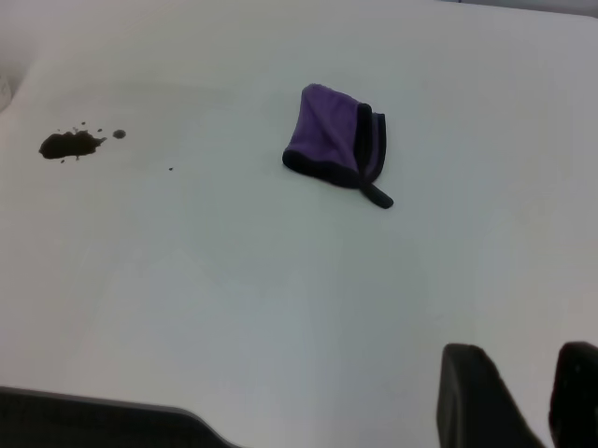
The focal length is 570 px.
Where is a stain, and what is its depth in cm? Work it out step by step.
Pixel: (59, 145)
Edge pixels: (40, 147), (100, 143)
Apparent span = sqrt((100 - 40)^2 + (147 - 143)^2) = 60 px
Actual span: about 6.3 cm
Depth = focal length * actual span / apparent span = 570 * 6.3 / 60 = 59.9 cm
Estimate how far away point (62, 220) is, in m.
0.561
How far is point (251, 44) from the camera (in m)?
0.702
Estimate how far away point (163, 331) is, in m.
0.502
